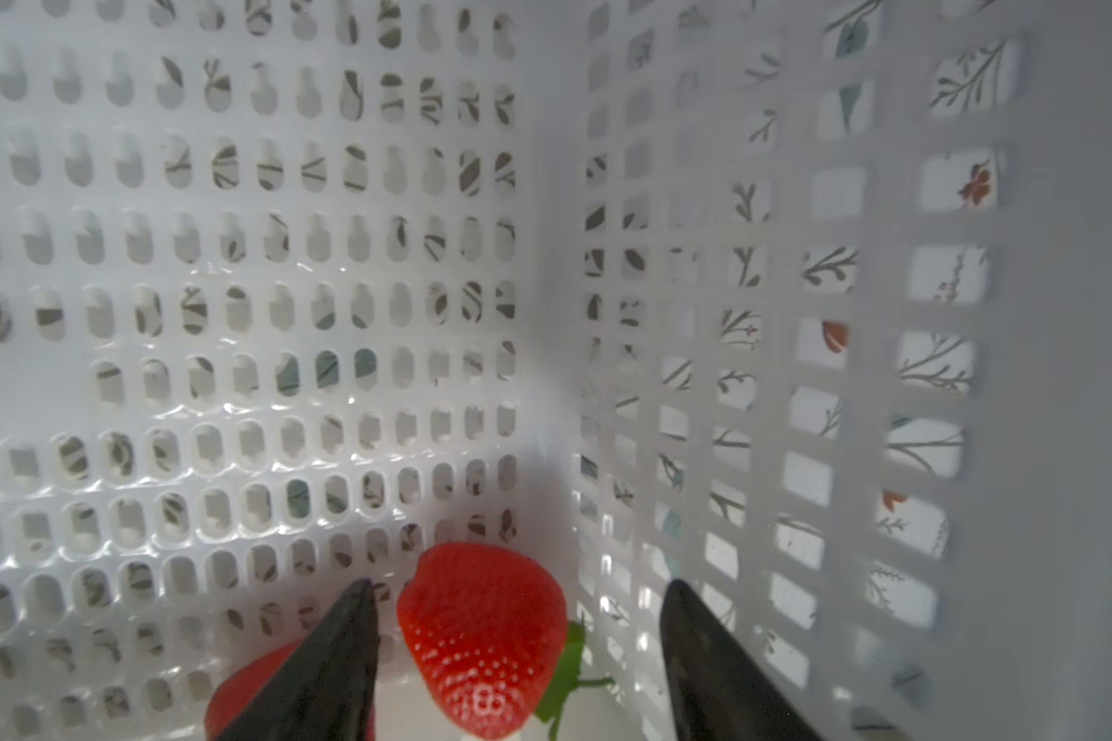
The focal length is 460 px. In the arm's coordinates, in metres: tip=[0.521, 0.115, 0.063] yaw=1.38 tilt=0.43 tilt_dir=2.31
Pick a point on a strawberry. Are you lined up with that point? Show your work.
Strawberry: pixel (482, 637)
Spot straight below the gripper: (490, 510)
Error right in the picture ~ -0.007 m
Error up in the picture ~ -0.019 m
Picture right, in the arm's axes = (cos(yaw), sin(yaw)) = (cos(1.38), sin(1.38)) = (0.190, 0.982)
Picture up, in the arm's axes = (-sin(yaw), cos(yaw)) = (-0.982, 0.190)
Move = error right * picture right + error up * picture up = -0.007 * (0.190, 0.982) + (-0.019) * (-0.982, 0.190) = (0.017, -0.010) m
Goal = tip + move = (0.521, 0.115) + (0.017, -0.010) = (0.538, 0.105) m
Length of the move = sqrt(0.017**2 + (-0.010)**2) = 0.01972 m
Lined up (within 0.02 m)? 0.01972 < 0.02, so yes
